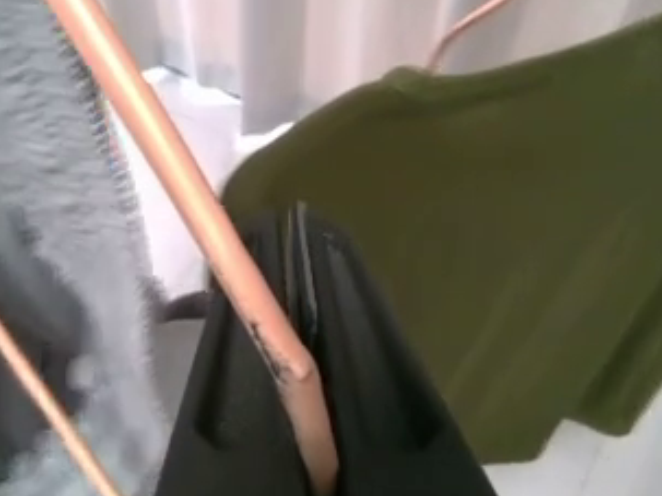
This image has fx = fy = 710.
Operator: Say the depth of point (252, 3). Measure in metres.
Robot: 1.36 metres
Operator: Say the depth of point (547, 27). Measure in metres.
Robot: 1.15 metres
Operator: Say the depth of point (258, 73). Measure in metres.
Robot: 1.50 metres
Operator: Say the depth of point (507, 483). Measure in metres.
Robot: 1.23 metres
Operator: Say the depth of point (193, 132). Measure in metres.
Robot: 1.64 metres
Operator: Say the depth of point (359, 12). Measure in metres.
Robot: 1.31 metres
